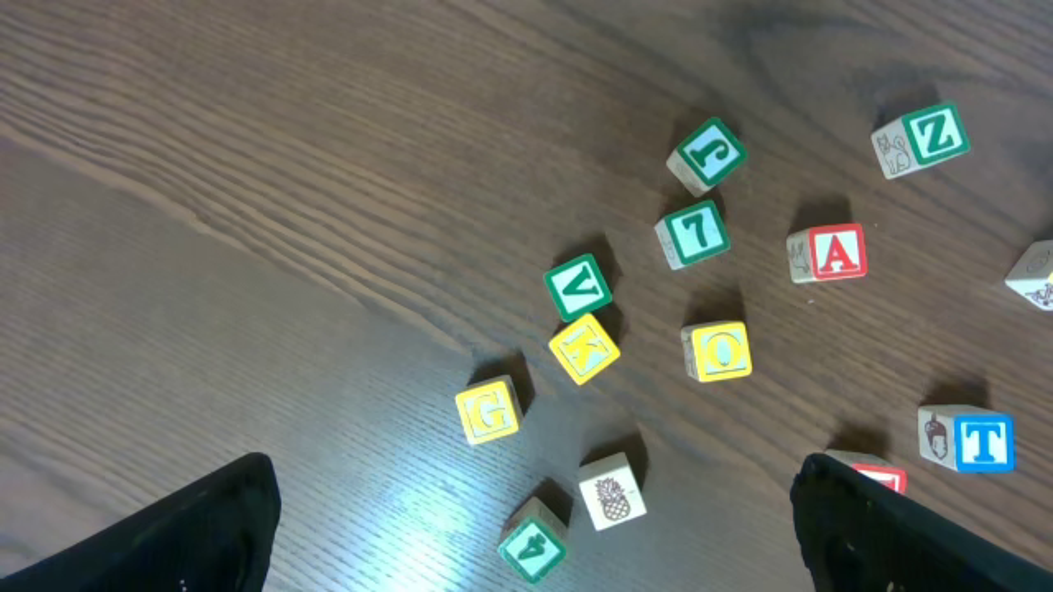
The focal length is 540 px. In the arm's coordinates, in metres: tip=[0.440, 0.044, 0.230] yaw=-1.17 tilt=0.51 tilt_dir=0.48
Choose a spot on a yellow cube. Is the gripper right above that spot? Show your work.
Yellow cube: at (586, 352)
Going straight down, the gripper lands at: (543, 370)
Gap right in the picture ≈ 0.024 m
Gap up in the picture ≈ 0.013 m
Picture right, in the arm's axes = (cos(yaw), sin(yaw)) = (cos(-1.17), sin(-1.17)) = (0.390, -0.921)
Picture up, in the arm's axes = (-sin(yaw), cos(yaw)) = (0.921, 0.390)
Move = gap right * picture right + gap up * picture up = 0.024 * (0.390, -0.921) + 0.013 * (0.921, 0.390) = (0.021, -0.017) m
New position = tip + move = (0.440, 0.044) + (0.021, -0.017) = (0.461, 0.027) m
Distance to move = sqrt(0.021^2 + (-0.017)^2) = 0.027 m
Lined up (within 0.02 m)? 0.027 >= 0.02, so no
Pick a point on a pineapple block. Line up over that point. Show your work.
Pineapple block: at (609, 485)
Going straight down, the gripper lands at: (543, 370)
Gap right in the picture ≈ 0.037 m
Gap up in the picture ≈ -0.060 m
Picture right, in the arm's axes = (cos(yaw), sin(yaw)) = (cos(-1.17), sin(-1.17)) = (0.390, -0.921)
Picture up, in the arm's axes = (-sin(yaw), cos(yaw)) = (0.921, 0.390)
Move = gap right * picture right + gap up * picture up = 0.037 * (0.390, -0.921) + (-0.060) * (0.921, 0.390) = (-0.041, -0.057) m
New position = tip + move = (0.440, 0.044) + (-0.041, -0.057) = (0.399, -0.013) m
Distance to move = sqrt((-0.041)^2 + (-0.057)^2) = 0.070 m
Lined up before the move (within 0.02 m)? 0.070 >= 0.02, so no
